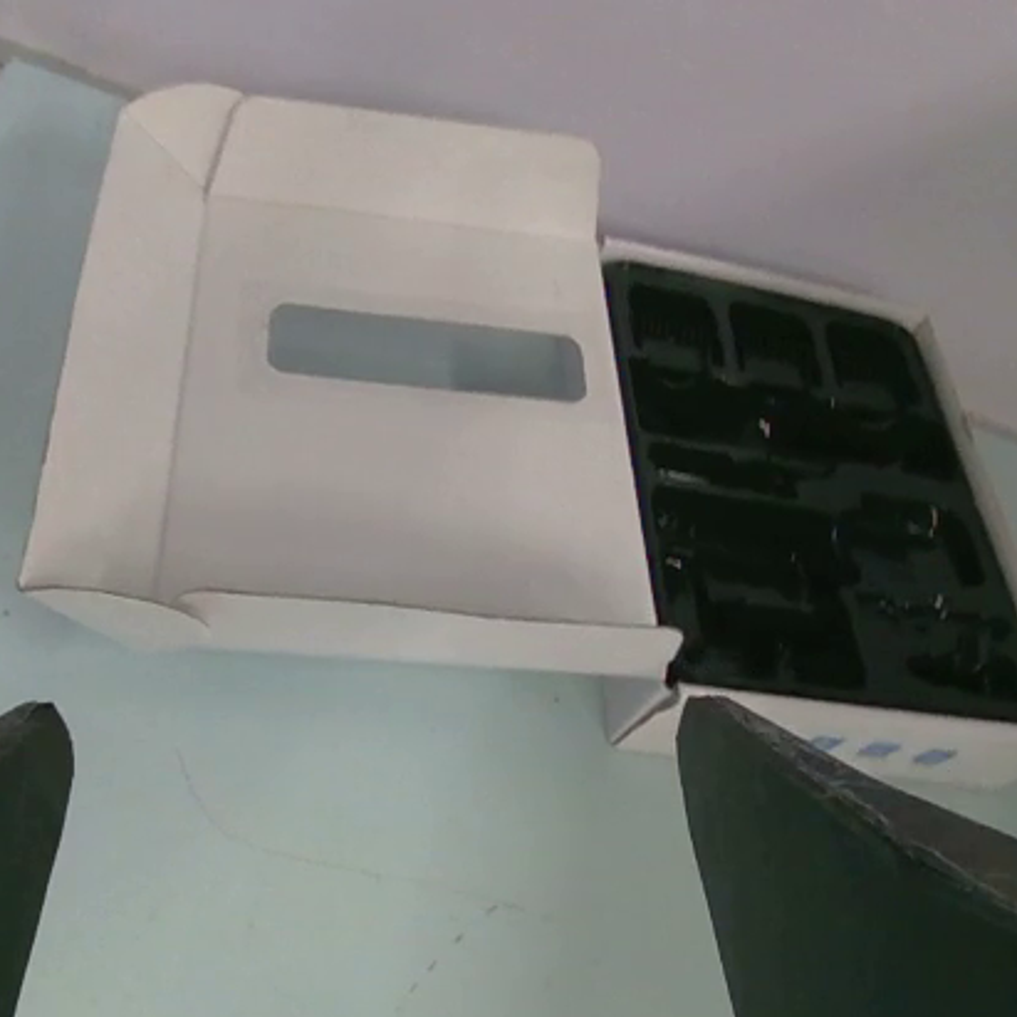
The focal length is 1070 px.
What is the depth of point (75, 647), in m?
0.436
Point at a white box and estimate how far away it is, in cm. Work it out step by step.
Position in the image: (310, 501)
Endpoints: (69, 334), (629, 448)
Size in pixels = √((629 - 69)² + (448 - 334)²) = 571 px
Physical size ≈ 25.5 cm
Distance from the camera = focal length × physical size / size in pixels = 1070 × 25.5 / 571 = 47.8 cm
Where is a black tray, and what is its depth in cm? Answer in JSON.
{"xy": [830, 582], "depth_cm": 49.2}
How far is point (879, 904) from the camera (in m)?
0.091
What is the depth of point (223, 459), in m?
0.461
